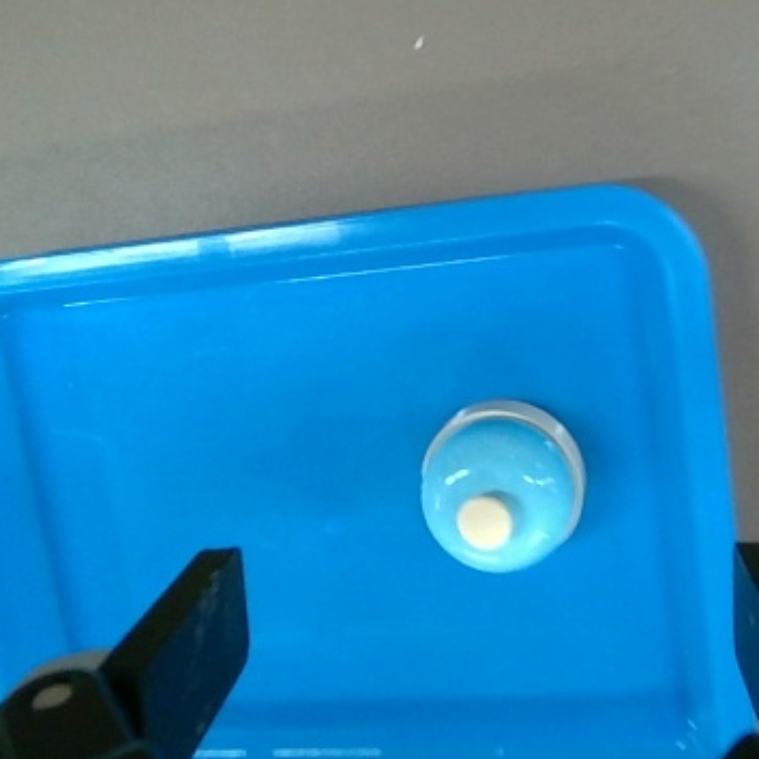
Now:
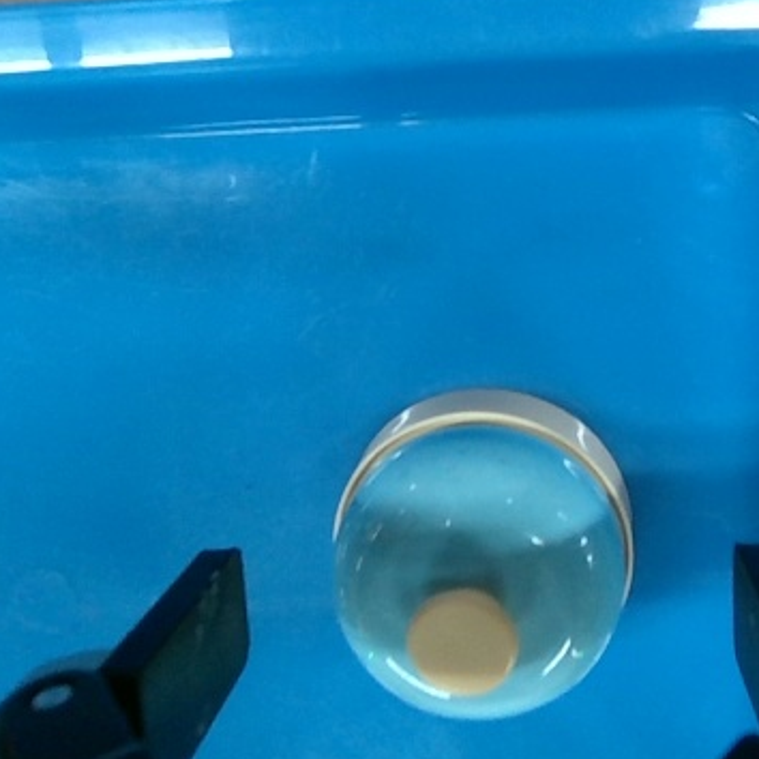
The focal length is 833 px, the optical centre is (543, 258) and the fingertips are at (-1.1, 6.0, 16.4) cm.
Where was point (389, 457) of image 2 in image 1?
[450, 436]
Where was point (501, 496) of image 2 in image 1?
[508, 453]
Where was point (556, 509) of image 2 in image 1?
[538, 460]
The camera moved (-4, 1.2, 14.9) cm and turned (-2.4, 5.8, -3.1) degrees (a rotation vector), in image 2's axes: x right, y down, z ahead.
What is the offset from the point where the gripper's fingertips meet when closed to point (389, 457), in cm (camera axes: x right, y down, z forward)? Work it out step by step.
In image 1: (450, 436)
Lens distortion: small
Corrected for the turn = (450, 436) rotated by (2.4, -5.8, 3.1) degrees = (356, 395)
Shift in y = 395 - 457 = -62 px
Pixels from centre = 395 - 258 = 137 px
Depth = (focal length * move down - pixels from centre * move ahead) / shift = (833 * 1.2 - 137 * 14.9) / (-62) = (999.6 - 2041.3) / (-62) = -1041.7 / (-62) = 16.8 cm
Right of the camera = (x - centre x) * depth / focal length = (389 - 543) * 16.8 / 833 = -3.1 cm
Down from the camera = (y - centre y) * depth / focal length = (457 - 258) * 16.8 / 833 = 4.0 cm
Offset = (right, down, depth) - fingertips = (-3.1, 4.0, 16.8) - (-1.1, 6.0, 16.4) = (-2.0, -2.0, 0.4) cm
If I closed now, would that point be between the fingertips? no
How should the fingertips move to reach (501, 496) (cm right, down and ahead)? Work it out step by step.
In image 1: (508, 453)
Lens distortion: small
Corrected for the turn = (508, 453) rotated by (2.4, -5.8, 3.1) degrees = (414, 414)
Shift in x = 414 - 501 = -87 px
Pixels from centre = 414 - 543 = -129 px
Depth = (focal length * move right - pixels from centre * move ahead) / shift = (833 * (-4) - (-129) * 14.9) / (-87) = (-3332 - (-1922.1)) / (-87) = -1409.9 / (-87) = 16.2 cm
Right of the camera = (x - centre x) * depth / focal length = (501 - 543) * 16.2 / 833 = -0.8 cm
Down from the camera = (y - centre y) * depth / focal length = (496 - 258) * 16.2 / 833 = 4.6 cm
Offset = (right, down, depth) - fingertips = (-0.8, 4.6, 16.2) - (-1.1, 6.0, 16.4) = (0.3, -1.4, -0.2) cm
If I closed now, would that point be between the fingertips? maybe
